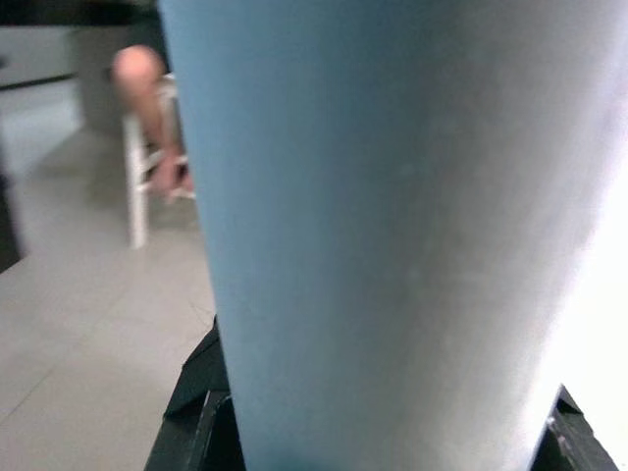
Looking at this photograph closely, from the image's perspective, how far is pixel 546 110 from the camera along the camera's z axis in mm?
39

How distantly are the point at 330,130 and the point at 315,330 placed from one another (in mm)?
25

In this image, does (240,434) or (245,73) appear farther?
(240,434)

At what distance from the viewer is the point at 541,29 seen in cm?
3.6

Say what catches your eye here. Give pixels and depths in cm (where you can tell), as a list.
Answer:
- blue leg (392, 226): 4.4 cm
- white chair (136, 182)

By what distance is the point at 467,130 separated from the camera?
0.039m

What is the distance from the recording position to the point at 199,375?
6.9 cm

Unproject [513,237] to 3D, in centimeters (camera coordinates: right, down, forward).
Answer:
(2.2, 0.1, 4.4)

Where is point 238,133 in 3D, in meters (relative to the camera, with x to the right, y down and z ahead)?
(-0.008, -0.011, 0.044)

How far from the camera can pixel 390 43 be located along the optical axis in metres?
0.036

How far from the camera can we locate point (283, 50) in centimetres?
3.8

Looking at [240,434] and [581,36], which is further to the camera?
[240,434]

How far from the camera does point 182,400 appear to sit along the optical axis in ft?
0.211

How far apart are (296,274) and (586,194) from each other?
0.112 ft

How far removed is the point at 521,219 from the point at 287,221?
0.026 metres

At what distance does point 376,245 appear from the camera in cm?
4.5
